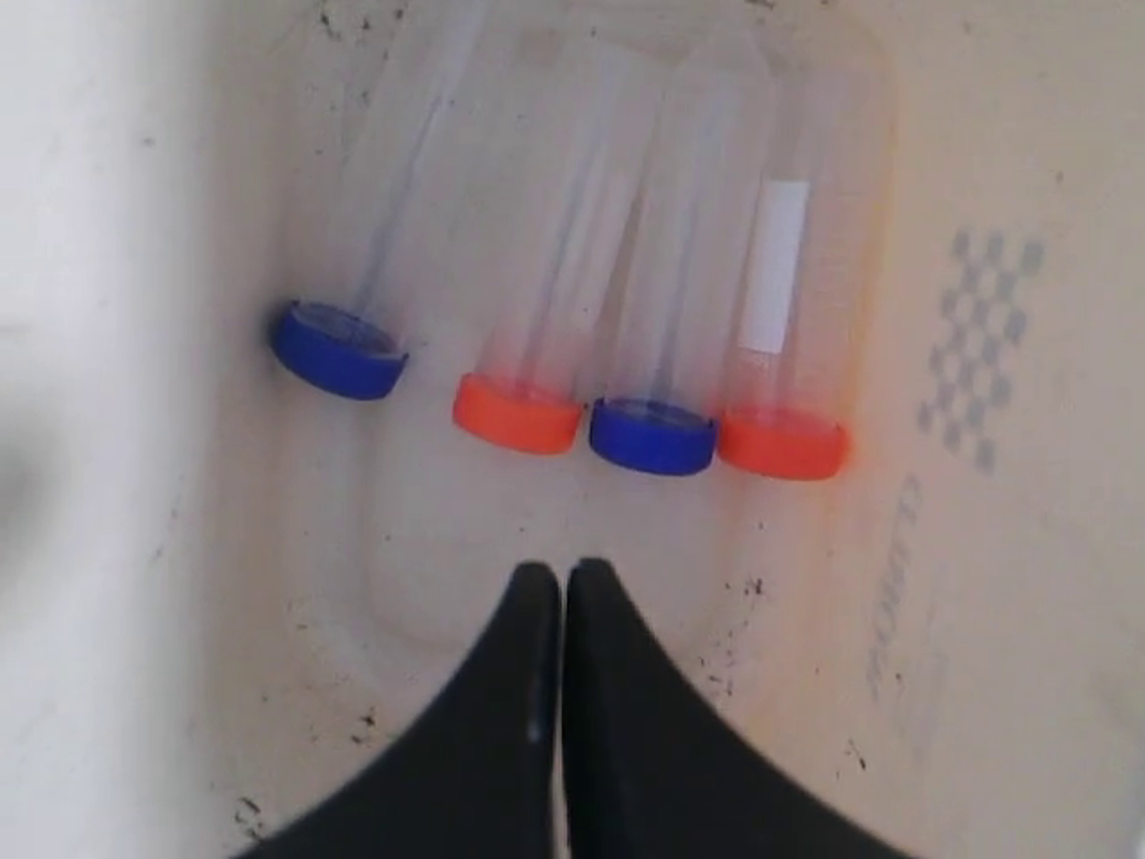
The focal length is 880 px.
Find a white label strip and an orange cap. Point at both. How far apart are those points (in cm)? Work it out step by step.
White label strip: at (773, 267), depth ≈ 24.5 cm
Orange cap: at (530, 421), depth ≈ 22.7 cm
Offset across the image ≈ 7.9 cm
Depth offset = 24.5 − 22.7 = 1.8 cm
Total distance = √(offset across the image² + depth offset²) = √(7.9² + 1.8²) = 8.1 cm
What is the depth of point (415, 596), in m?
0.271
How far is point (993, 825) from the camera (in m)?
0.162
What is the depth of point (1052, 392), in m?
0.158
